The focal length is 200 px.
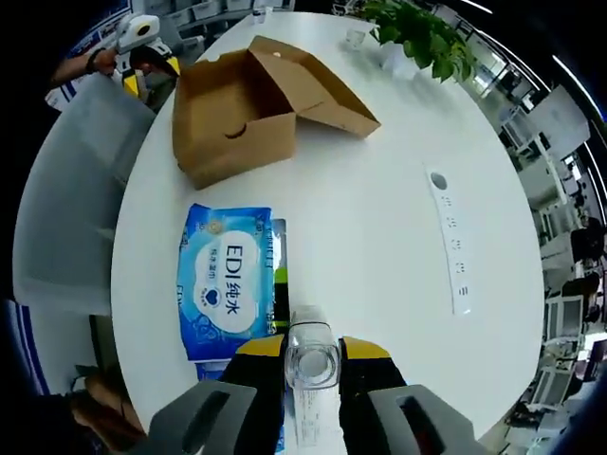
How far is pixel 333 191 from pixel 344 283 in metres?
0.130

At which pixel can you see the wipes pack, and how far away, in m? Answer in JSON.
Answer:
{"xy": [225, 280], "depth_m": 0.196}

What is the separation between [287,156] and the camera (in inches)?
11.00

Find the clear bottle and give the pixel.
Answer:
[312, 355]

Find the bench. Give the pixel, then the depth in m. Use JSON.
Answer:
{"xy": [379, 247], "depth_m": 0.270}

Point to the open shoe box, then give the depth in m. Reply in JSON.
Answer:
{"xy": [237, 118], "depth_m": 0.291}

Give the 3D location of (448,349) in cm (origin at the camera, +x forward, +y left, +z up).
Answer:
(24.7, -22.8, -17.8)

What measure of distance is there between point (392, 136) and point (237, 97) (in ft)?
1.065

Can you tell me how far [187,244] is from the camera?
0.201 meters

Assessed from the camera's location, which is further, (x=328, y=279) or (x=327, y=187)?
(x=327, y=187)

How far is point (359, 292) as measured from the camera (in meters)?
0.251

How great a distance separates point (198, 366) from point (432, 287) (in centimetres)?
33.6

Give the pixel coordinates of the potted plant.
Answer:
(422,38)

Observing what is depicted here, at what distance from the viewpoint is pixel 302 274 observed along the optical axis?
0.809ft

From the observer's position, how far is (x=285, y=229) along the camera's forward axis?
0.836 feet

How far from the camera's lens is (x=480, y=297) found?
28.0 centimetres

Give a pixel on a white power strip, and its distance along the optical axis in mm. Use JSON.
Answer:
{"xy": [450, 237], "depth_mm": 297}

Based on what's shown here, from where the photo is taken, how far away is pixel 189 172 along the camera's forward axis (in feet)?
0.686

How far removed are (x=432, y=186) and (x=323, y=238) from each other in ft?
0.785

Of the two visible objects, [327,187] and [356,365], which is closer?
[356,365]

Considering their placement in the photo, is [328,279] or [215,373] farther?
[328,279]

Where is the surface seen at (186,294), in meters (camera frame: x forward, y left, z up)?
(0.185, 0.139, -0.056)

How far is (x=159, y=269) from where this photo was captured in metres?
0.217
